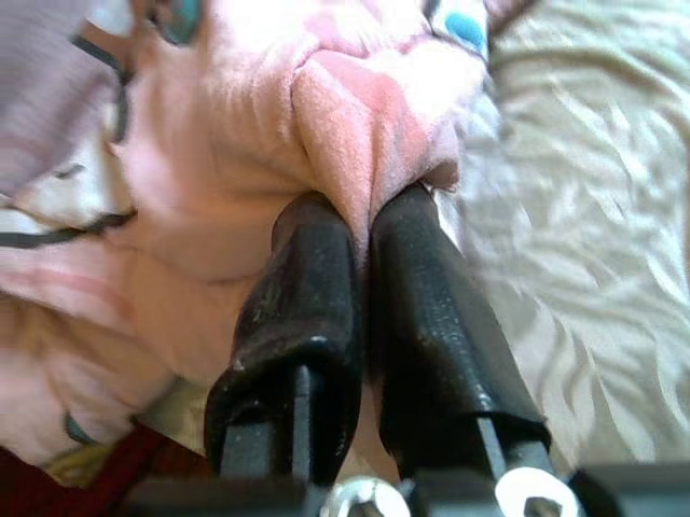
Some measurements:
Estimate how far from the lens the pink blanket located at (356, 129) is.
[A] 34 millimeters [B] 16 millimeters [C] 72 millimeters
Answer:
C
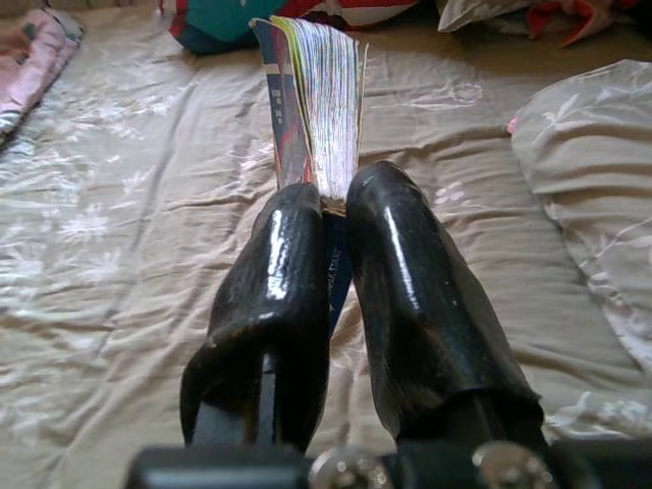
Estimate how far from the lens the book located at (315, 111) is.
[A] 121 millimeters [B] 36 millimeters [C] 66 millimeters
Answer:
A
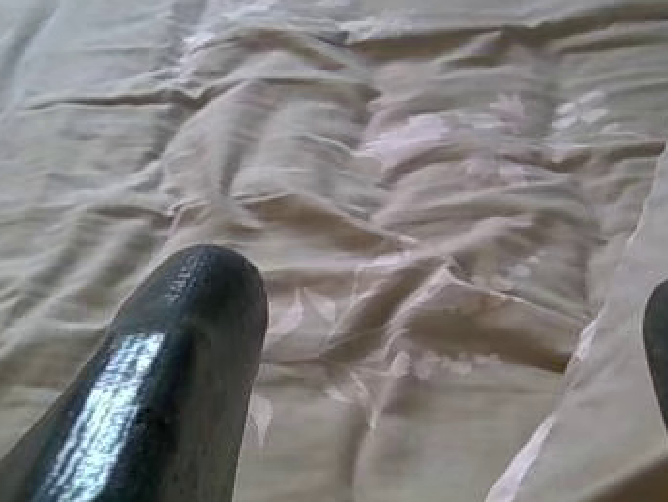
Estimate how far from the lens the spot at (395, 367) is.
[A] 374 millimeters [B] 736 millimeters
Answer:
A
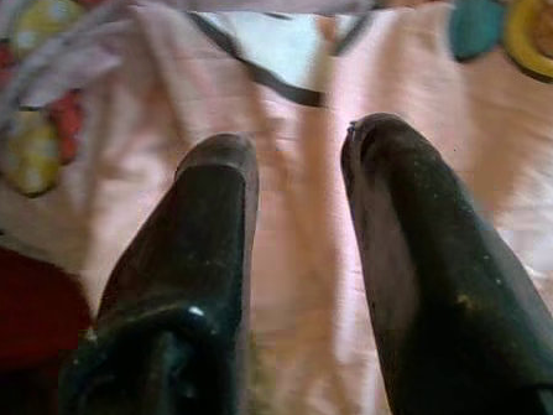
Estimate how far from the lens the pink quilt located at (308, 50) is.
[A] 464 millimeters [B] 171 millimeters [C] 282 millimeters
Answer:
C
